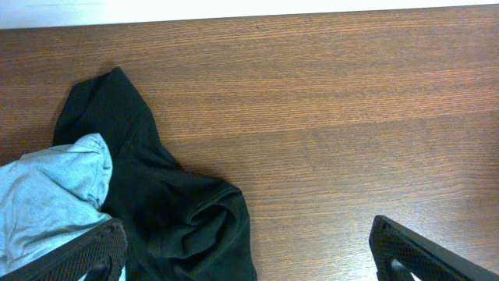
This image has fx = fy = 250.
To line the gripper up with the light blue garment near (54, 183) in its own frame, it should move 187mm to the left and 71mm down.
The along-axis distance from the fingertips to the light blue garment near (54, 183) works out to 127mm.
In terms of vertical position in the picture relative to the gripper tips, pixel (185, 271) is further down.
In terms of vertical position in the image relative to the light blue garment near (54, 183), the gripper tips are further down.
